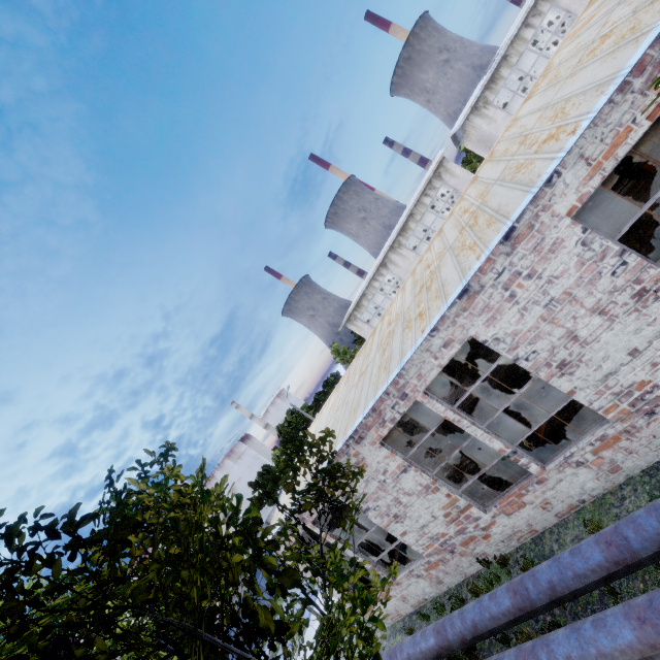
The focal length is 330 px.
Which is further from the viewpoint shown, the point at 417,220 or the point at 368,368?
the point at 417,220

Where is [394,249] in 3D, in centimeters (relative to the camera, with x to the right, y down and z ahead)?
(552, -694, 2828)

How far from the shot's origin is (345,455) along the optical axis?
8.98 metres

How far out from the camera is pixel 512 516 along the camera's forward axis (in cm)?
799

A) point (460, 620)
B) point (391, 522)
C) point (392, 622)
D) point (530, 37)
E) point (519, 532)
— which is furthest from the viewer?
point (530, 37)

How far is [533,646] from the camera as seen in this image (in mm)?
5168

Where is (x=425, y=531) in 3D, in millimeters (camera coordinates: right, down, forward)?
(2631, 5560, 9102)

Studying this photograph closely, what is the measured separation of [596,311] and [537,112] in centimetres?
493

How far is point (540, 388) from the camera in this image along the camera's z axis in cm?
1105

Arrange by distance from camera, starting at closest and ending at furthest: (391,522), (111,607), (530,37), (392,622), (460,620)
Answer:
1. (111,607)
2. (460,620)
3. (391,522)
4. (392,622)
5. (530,37)

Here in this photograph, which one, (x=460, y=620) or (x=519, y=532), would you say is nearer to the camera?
(x=460, y=620)

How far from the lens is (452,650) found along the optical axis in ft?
22.8

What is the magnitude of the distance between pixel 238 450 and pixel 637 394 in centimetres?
8206

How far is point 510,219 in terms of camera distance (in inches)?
222

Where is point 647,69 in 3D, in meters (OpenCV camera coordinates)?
(4.33, -3.56, 4.51)

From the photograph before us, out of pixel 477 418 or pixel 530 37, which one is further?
pixel 530 37

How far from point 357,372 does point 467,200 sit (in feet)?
21.8

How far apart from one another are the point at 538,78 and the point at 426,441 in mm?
15486

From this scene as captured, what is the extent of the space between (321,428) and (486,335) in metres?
8.52

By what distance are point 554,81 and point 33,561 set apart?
11544 millimetres

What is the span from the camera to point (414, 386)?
751cm

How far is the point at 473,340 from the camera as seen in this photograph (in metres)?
18.7

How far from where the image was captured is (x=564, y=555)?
18.2ft
